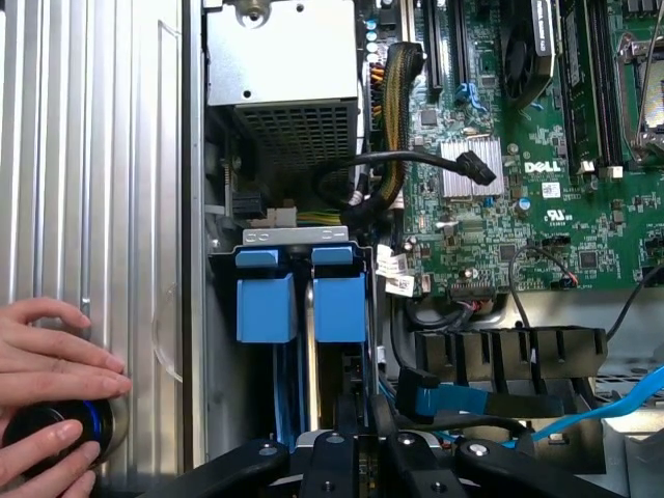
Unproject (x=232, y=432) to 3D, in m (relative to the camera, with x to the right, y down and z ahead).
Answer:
(-0.047, 0.085, 0.193)

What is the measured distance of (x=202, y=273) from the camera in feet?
0.520

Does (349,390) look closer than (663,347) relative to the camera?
Yes

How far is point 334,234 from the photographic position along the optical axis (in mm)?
169

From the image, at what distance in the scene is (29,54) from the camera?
36.0 cm

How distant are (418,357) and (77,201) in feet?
1.012

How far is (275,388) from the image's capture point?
0.189 meters

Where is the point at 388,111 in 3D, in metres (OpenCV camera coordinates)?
(0.033, -0.081, 0.232)

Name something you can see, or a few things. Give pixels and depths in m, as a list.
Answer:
- black knob (73,413): 0.285 m
- green motherboard (497,198): 0.304 m
- disk (340,303): 0.167 m

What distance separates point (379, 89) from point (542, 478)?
26.3 cm

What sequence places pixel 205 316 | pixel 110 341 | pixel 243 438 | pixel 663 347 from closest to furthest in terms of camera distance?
pixel 205 316
pixel 243 438
pixel 663 347
pixel 110 341

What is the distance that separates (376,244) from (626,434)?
167 mm

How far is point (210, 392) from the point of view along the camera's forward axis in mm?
162

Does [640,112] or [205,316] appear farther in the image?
[640,112]

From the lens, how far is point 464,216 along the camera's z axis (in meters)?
0.304

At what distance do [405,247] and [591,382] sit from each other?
14.0 cm

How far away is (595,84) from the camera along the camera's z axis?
11.04 inches

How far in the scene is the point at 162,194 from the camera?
34.4cm
